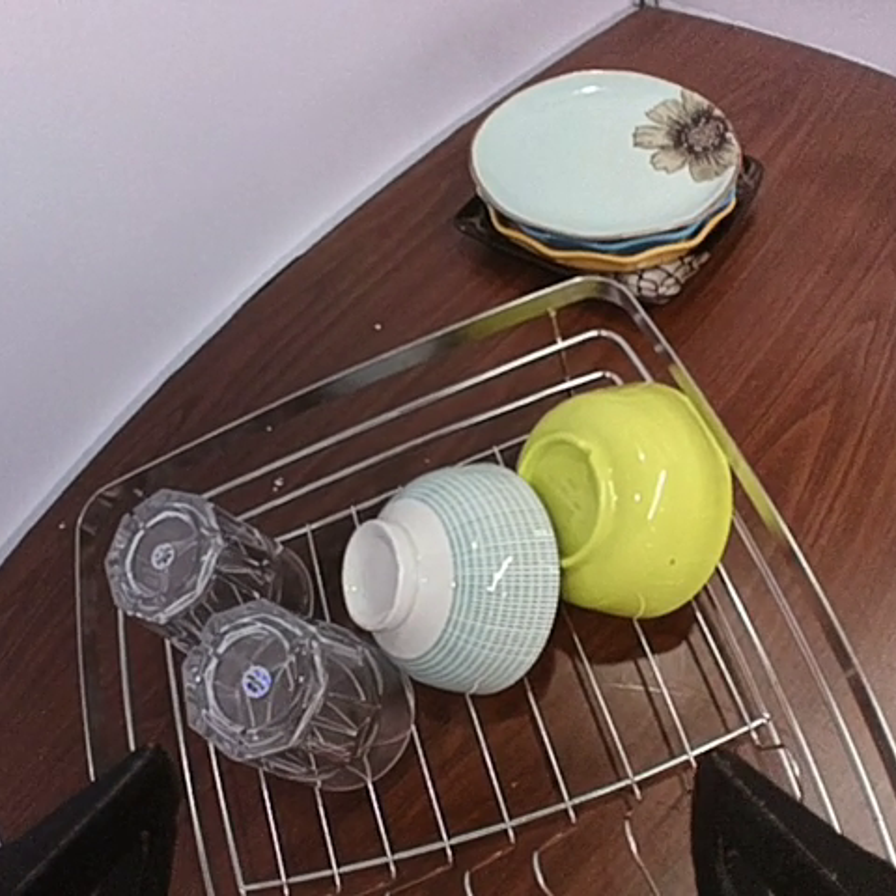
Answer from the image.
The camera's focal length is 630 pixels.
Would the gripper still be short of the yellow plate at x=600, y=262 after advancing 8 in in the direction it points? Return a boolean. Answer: true
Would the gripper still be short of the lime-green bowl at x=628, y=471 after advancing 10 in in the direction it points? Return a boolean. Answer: false
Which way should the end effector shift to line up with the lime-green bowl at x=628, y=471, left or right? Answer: I'd say right.
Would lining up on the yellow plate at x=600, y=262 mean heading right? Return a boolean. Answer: true
